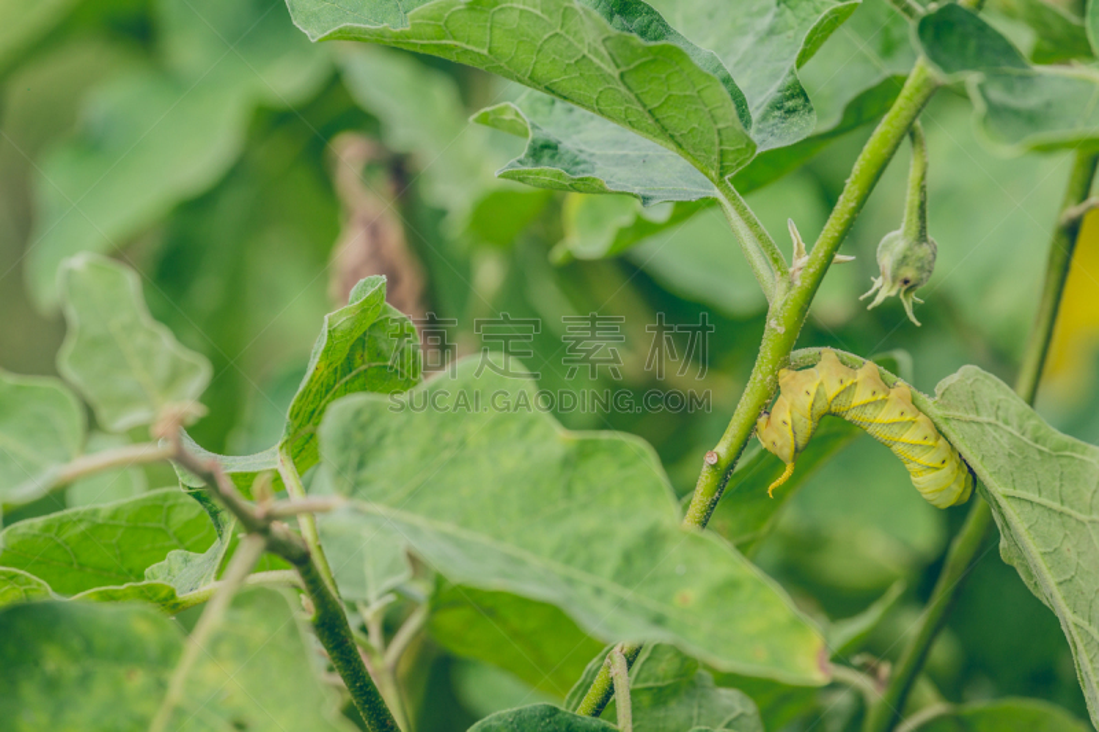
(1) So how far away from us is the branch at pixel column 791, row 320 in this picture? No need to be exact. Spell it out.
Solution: Thirty-one centimetres.
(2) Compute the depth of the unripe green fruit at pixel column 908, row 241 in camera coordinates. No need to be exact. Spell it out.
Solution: Thirty-three centimetres.
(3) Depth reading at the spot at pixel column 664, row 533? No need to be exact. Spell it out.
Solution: Twenty-six centimetres.
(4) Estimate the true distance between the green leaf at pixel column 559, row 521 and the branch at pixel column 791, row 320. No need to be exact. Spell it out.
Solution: Nine centimetres.
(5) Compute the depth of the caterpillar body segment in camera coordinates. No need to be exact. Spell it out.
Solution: Thirty-eight centimetres.
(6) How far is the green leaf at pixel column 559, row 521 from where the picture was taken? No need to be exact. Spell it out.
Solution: Twenty-seven centimetres.
